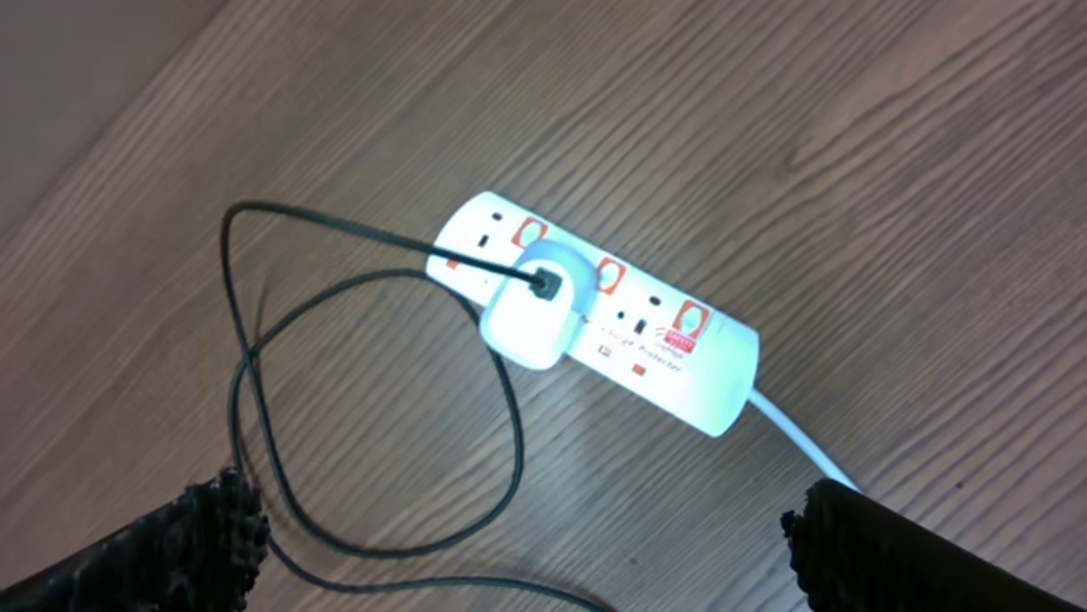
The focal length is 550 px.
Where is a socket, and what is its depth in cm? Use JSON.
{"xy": [658, 340], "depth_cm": 31.6}
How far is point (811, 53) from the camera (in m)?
0.338
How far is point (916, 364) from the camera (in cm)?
31.7
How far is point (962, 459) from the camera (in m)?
0.310
